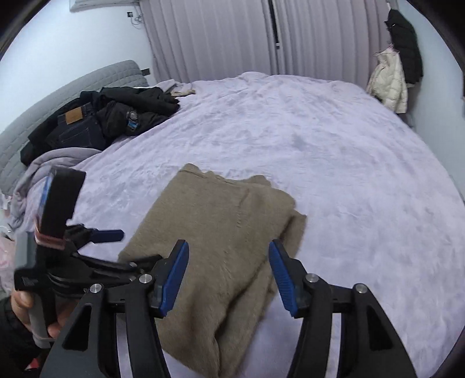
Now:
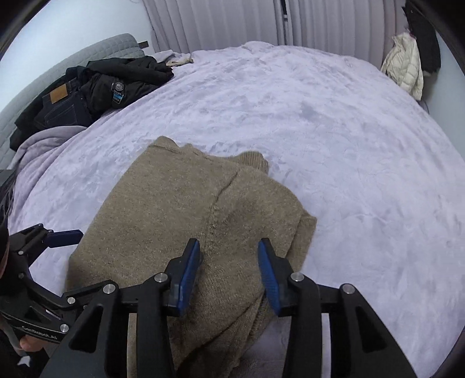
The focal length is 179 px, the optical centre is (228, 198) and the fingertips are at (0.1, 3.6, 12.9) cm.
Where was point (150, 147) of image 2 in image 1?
[181, 172]
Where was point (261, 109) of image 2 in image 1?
[262, 142]
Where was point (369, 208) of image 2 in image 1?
[345, 208]
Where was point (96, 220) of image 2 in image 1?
[145, 223]
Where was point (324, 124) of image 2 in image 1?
[310, 151]
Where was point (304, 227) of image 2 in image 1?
[296, 222]
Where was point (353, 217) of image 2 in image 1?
[333, 215]
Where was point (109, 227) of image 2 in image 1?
[160, 227]
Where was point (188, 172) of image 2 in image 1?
[215, 191]
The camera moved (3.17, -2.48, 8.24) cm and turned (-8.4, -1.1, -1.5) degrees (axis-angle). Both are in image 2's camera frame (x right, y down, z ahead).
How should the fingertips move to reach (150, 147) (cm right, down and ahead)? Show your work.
Match in image 1: (181, 172)
Lens distortion: too large to triangulate
Depth ≈ 22.2 cm
Right of the camera ≈ -10.6 cm
Down from the camera ≈ -6.9 cm
Offset = (right, down, depth) − fingertips = (-10.6, -6.9, 22.2) − (0.1, 3.6, 12.9) = (-10.7, -10.5, 9.3) cm
Between the fingers? no
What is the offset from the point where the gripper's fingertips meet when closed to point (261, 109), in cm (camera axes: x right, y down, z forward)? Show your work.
Match in image 1: (262, 142)
Lens distortion: too large to triangulate
Depth ≈ 29.6 cm
Right of the camera ≈ 6.2 cm
Down from the camera ≈ -16.4 cm
Offset = (right, down, depth) − fingertips = (6.2, -16.4, 29.6) − (0.1, 3.6, 12.9) = (6.1, -20.0, 16.7) cm
Between the fingers? no
